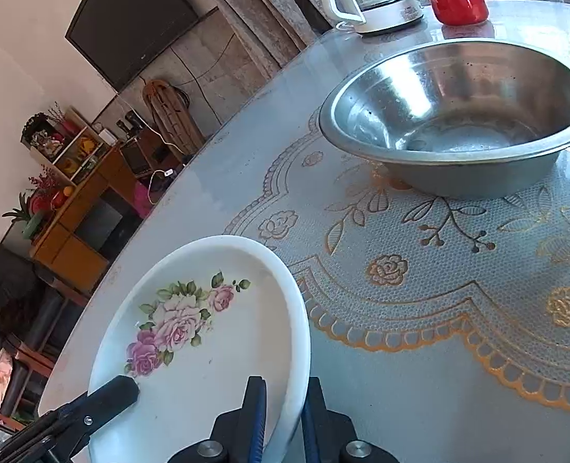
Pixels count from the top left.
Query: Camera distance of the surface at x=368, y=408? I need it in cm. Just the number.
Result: 11.5
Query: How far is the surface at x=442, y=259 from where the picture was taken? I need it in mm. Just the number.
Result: 146
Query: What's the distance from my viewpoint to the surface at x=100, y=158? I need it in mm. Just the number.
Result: 2381
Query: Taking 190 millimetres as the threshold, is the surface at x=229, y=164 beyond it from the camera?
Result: Yep.
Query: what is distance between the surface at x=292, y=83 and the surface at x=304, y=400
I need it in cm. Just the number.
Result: 48.3
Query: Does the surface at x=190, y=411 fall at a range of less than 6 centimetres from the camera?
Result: Nope.
